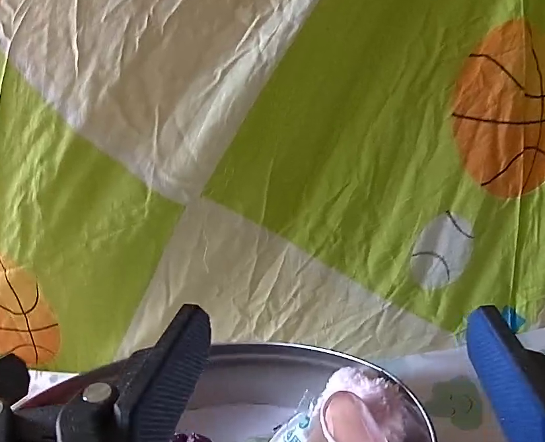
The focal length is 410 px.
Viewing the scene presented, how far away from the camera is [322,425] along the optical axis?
0.610 ft

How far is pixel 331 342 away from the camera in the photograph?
1.210 ft

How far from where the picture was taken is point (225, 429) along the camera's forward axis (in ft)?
0.935

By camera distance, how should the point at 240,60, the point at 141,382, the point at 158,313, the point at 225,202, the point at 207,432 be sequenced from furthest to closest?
the point at 158,313 > the point at 225,202 > the point at 240,60 > the point at 207,432 > the point at 141,382

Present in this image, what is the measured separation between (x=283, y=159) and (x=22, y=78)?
0.268 m

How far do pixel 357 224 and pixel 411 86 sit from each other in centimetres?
13.0

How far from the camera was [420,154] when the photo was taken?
1.081ft

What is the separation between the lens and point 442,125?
322 millimetres

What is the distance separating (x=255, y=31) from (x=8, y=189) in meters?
0.278

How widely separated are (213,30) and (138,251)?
20.2 centimetres

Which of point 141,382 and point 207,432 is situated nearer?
point 141,382

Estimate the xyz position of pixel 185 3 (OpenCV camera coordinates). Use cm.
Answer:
(-8.0, -18.1, 30.3)

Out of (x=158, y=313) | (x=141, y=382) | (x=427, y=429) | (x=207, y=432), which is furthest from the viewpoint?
(x=158, y=313)

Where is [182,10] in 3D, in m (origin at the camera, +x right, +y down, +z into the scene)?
(-0.082, -0.174, 0.304)

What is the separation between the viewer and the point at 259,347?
11.75 inches

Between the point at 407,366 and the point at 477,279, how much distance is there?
0.340ft

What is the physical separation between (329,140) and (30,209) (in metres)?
0.288

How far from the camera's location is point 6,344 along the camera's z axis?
39.3cm

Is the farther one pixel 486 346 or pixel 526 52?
pixel 526 52

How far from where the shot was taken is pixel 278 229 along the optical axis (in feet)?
1.172

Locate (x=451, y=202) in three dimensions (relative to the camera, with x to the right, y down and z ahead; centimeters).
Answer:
(15.6, -1.5, 33.0)

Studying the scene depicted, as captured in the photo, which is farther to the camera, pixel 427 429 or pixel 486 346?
pixel 427 429

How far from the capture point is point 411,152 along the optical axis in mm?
331
